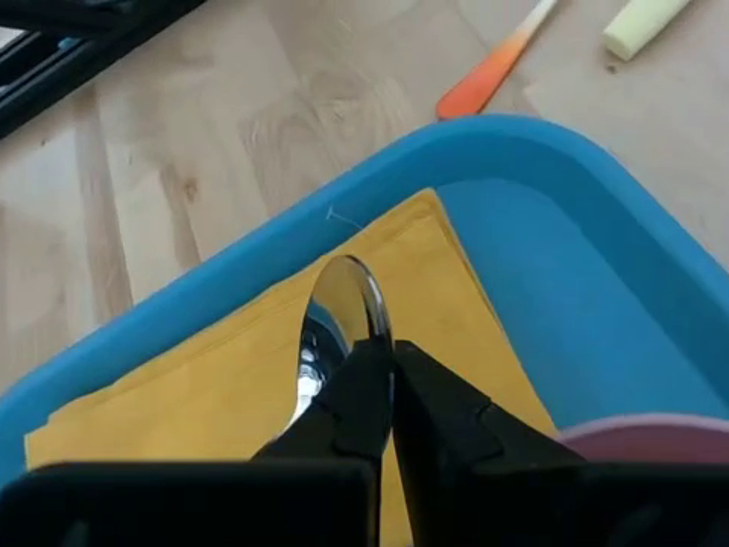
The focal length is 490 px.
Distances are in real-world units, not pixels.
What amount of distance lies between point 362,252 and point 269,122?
124 millimetres

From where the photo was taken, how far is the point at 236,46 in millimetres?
334

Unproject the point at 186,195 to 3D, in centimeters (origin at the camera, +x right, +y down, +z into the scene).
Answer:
(-10.9, -4.8, 29.6)

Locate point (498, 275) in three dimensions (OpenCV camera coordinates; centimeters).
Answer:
(5.8, 0.1, 21.8)

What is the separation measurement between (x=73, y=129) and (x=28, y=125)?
0.187 ft

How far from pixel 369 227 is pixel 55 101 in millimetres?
312

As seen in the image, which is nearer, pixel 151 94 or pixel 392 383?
pixel 392 383

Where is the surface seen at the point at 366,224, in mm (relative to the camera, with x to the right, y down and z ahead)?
(1, -23, 237)

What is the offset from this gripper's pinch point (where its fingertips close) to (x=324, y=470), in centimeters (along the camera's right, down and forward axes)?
(-0.7, -0.6, -7.5)

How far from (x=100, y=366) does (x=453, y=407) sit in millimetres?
225

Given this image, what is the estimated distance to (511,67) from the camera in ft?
0.85

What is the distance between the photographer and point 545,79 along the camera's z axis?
0.25 metres

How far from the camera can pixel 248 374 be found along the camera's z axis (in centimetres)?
22.5

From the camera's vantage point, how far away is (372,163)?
9.04 inches

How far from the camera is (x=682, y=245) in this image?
0.590 ft

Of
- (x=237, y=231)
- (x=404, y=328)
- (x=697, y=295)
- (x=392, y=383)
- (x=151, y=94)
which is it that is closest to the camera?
(x=392, y=383)

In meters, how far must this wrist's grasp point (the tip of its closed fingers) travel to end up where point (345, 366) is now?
0.02

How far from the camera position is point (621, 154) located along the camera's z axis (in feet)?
0.74

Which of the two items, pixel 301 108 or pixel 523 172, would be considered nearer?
pixel 523 172

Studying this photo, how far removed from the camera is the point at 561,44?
0.26 metres

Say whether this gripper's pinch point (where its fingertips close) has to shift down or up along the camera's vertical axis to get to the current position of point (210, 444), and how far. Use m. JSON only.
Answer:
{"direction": "down", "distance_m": 0.057}

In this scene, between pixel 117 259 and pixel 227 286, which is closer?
pixel 227 286

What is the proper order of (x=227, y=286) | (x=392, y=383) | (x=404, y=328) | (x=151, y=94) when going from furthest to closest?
(x=151, y=94) → (x=227, y=286) → (x=404, y=328) → (x=392, y=383)

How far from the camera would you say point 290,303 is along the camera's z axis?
0.23 metres

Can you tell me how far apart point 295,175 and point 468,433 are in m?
0.23

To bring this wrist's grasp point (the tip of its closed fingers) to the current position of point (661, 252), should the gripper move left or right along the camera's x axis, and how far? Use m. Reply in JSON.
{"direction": "right", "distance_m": 0.103}

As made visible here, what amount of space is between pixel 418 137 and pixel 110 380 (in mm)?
195
